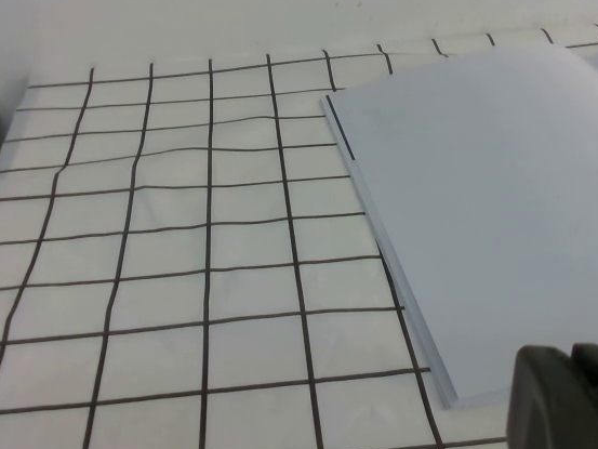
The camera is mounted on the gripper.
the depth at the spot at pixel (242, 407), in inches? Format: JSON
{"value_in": 12.0}
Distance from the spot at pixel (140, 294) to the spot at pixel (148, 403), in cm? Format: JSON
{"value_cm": 7.3}
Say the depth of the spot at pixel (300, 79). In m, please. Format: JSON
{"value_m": 0.542}
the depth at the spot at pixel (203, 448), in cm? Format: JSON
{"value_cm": 29.0}
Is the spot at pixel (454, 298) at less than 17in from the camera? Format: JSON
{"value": true}
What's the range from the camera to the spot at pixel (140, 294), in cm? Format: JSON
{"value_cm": 36.3}
